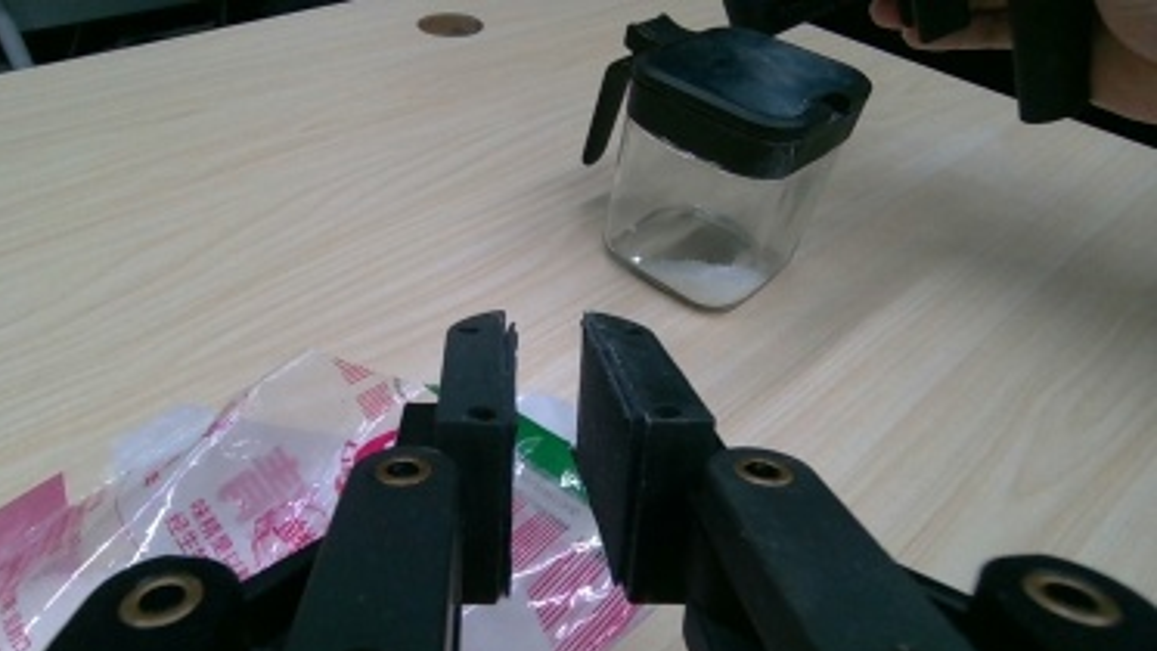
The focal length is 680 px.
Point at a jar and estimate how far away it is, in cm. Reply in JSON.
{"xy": [718, 172], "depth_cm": 24.9}
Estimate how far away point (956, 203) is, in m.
0.367
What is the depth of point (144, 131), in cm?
37.4
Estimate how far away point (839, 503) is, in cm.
6.9
